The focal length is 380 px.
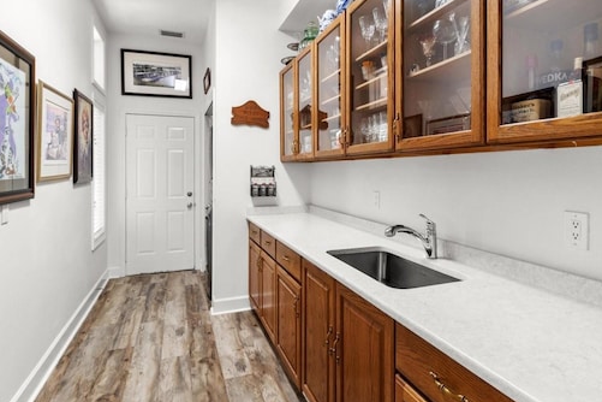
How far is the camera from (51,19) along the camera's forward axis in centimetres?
255

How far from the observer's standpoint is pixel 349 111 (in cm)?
208

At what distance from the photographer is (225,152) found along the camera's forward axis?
3.40 m

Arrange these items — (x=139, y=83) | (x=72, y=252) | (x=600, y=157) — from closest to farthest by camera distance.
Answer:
(x=600, y=157), (x=72, y=252), (x=139, y=83)

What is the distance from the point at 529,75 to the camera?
1.06m

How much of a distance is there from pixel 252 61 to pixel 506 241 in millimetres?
2697

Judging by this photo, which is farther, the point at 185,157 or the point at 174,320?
the point at 185,157

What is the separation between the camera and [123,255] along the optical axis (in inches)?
187

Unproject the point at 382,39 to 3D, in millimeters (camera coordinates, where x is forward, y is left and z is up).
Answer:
(1806, -401, 791)

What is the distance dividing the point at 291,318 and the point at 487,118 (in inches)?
60.0

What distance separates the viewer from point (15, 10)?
202 cm

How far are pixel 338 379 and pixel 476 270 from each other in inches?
28.7

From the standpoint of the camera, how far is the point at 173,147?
486 centimetres

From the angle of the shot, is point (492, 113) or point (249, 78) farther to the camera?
point (249, 78)

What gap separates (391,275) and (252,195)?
1.72m

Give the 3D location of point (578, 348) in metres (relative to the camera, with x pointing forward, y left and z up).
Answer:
(0.89, -0.66, -0.35)

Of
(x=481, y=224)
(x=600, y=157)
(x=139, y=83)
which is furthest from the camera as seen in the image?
(x=139, y=83)

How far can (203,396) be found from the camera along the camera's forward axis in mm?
2273

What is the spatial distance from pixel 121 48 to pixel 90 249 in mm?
2382

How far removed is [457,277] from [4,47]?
2303 mm

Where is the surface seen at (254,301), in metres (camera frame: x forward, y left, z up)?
(3.32, 0.39, -0.84)

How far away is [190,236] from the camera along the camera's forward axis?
5.00 m
